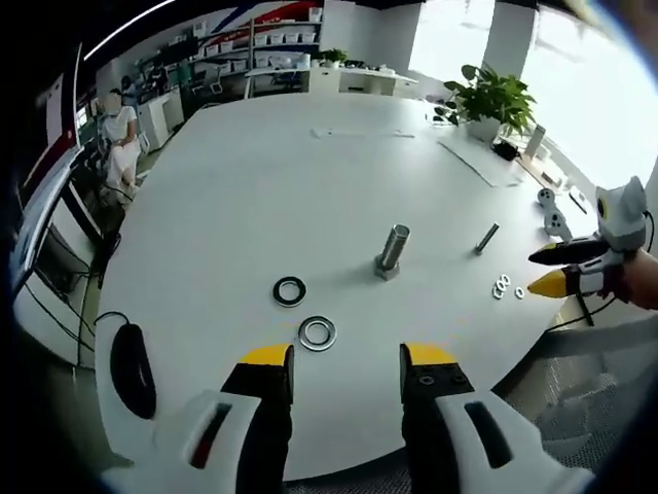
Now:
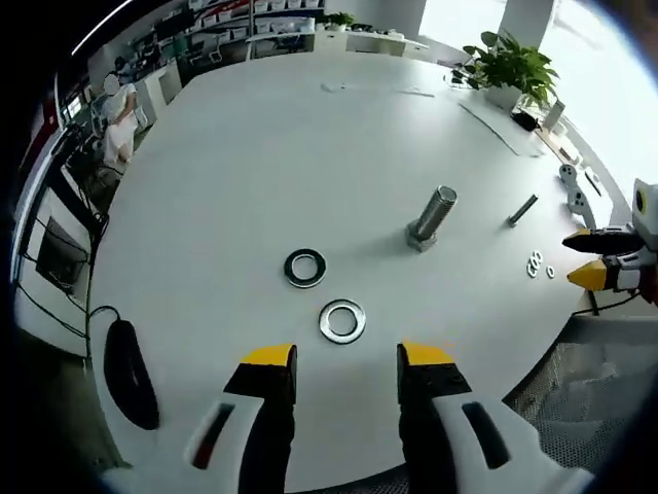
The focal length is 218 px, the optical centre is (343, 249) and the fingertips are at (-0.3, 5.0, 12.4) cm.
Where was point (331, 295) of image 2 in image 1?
[309, 313]
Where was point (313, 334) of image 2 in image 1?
[294, 343]
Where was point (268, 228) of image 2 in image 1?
[261, 259]
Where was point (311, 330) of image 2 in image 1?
[292, 340]
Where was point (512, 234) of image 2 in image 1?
[478, 261]
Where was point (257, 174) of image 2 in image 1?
[252, 212]
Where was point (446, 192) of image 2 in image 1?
[400, 230]
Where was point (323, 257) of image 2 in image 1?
[304, 283]
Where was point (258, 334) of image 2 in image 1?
[249, 342]
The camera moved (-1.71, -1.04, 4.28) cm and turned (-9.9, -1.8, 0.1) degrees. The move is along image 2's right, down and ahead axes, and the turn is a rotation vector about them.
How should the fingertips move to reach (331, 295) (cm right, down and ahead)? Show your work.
In image 1: (309, 313)
Lens distortion: too large to triangulate
Depth: about 17.6 cm
Right of the camera = (x - centre x) * depth / focal length = (331 - 343) * 17.6 / 218 = -1.0 cm
Down from the camera = (y - centre y) * depth / focal length = (295 - 249) * 17.6 / 218 = 3.7 cm
Offset = (right, down, depth) - fingertips = (-1.0, 3.7, 17.6) - (-0.3, 5.0, 12.4) = (-0.7, -1.3, 5.2) cm
Between the fingers? no
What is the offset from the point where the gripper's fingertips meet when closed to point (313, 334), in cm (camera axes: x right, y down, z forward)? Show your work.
In image 1: (294, 343)
Lens distortion: too large to triangulate
Depth: about 16.0 cm
Right of the camera: about -2.4 cm
Down from the camera: about 6.6 cm
Offset = (right, down, depth) - fingertips = (-2.4, 6.6, 16.0) - (-0.3, 5.0, 12.4) = (-2.1, 1.6, 3.6) cm
Between the fingers? no
